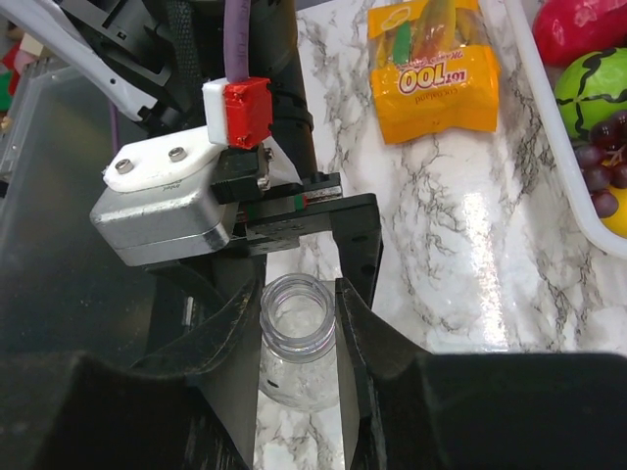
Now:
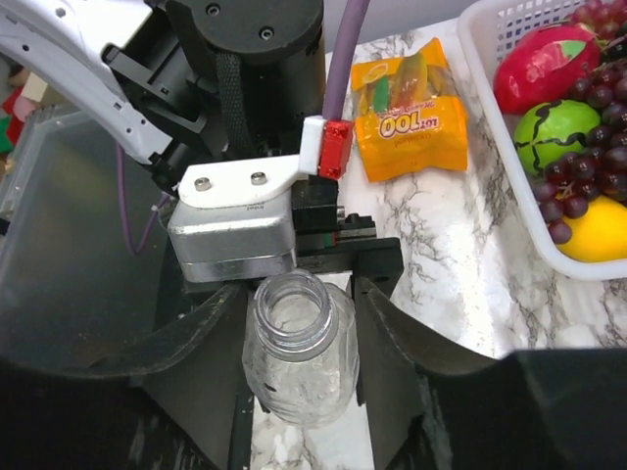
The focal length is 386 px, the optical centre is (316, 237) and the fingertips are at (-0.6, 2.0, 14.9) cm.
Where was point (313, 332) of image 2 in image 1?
[319, 337]
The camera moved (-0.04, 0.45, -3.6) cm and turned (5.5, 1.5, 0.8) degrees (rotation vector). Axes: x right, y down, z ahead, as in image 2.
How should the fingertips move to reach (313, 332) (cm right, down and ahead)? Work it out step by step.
In image 1: (319, 337)
Lens distortion: small
With the camera's turn undone = (319, 337) rotated by (-5.5, -1.5, -0.8) degrees = (311, 378)
Shift in y = 378 − 332 = 46 px
Pixels from centre = 378 − 237 = 141 px
Depth = (focal length × move down − pixels from centre × move ahead) ÷ shift = (386 × 0.45 − 141 × (-3.6)) ÷ 46 = (173.7 − (-507.6)) ÷ 46 = 681.3 ÷ 46 = 14.8 cm
Right of the camera = (x − centre x) × depth ÷ focal length = (313 − 316) × 14.8 ÷ 386 = -0.1 cm
Down from the camera = (y − centre y) × depth ÷ focal length = (332 − 237) × 14.8 ÷ 386 = 3.6 cm
Offset = (right, down, depth) − fingertips = (-0.1, 3.6, 14.8) − (-0.6, 2.0, 14.9) = (0.5, 1.6, -0.1) cm
Would closing now pinch that exact spot? maybe
